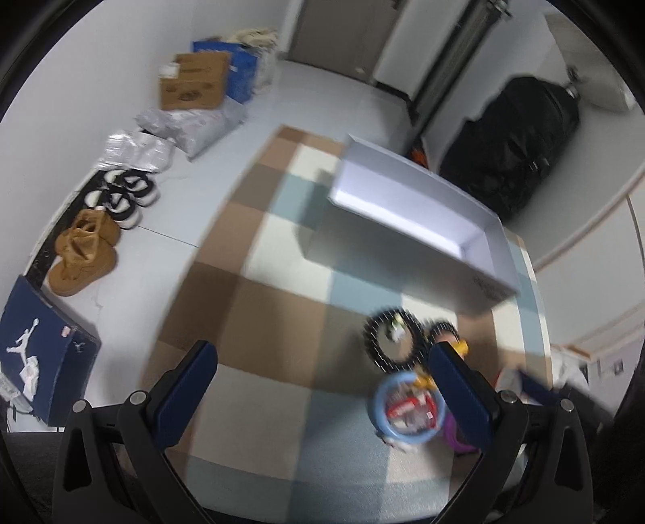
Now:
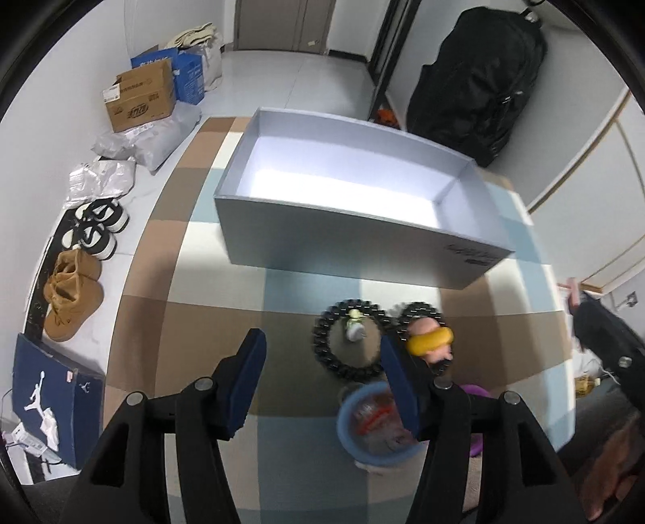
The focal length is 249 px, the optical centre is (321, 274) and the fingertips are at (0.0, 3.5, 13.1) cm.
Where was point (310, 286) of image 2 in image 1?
[365, 290]
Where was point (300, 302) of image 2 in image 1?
[357, 301]
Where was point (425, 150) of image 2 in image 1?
[466, 204]
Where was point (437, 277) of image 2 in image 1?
[458, 303]
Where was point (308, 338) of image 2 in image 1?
[360, 332]
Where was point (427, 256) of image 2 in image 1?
[455, 285]
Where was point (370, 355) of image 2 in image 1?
[403, 354]
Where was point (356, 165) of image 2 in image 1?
[408, 203]
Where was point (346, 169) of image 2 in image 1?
[399, 203]
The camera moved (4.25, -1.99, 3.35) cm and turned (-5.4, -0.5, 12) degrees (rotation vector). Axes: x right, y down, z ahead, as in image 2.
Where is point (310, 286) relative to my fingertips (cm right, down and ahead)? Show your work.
Same point in image 1: (365, 290)
Lens distortion: small
With the camera's turn undone = (365, 290) rotated by (5.4, 0.5, -12) degrees = (367, 257)
Disparity in x = 367 - 310 = 57 px
Pixels from centre = 367 - 321 = 46 px
Depth = (focal length * move right - pixels from centre * move ahead) / disparity = (249 * 4.25 - 46 * 3.35) / 57 = (1058.25 - 154.1) / 57 = 904.15 / 57 = 15.9 cm
Right of the camera = (x - centre x) * depth / focal length = (310 - 321) * 15.9 / 249 = -0.7 cm
Down from the camera = (y - centre y) * depth / focal length = (286 - 274) * 15.9 / 249 = 0.8 cm
Offset = (right, down, depth) - fingertips = (-0.7, 0.8, 15.9) - (0.0, 3.5, 13.1) = (-0.7, -2.7, 2.8) cm
Between the fingers? no
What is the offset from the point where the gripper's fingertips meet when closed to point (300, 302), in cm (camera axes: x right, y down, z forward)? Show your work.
Same point in image 1: (357, 301)
Lens distortion: small
With the camera's turn undone = (357, 301) rotated by (5.4, 0.5, -12) degrees = (361, 269)
Disparity in x = 361 - 300 = 61 px
Pixels from centre = 361 - 321 = 40 px
Depth = (focal length * move right - pixels from centre * move ahead) / disparity = (249 * 4.25 - 40 * 3.35) / 61 = (1058.25 - 134) / 61 = 924.25 / 61 = 15.2 cm
Right of the camera = (x - centre x) * depth / focal length = (300 - 321) * 15.2 / 249 = -1.3 cm
Down from the camera = (y - centre y) * depth / focal length = (302 - 274) * 15.2 / 249 = 1.7 cm
Offset = (right, down, depth) - fingertips = (-1.3, 1.7, 15.2) - (0.0, 3.5, 13.1) = (-1.3, -1.8, 2.1) cm
Between the fingers? no
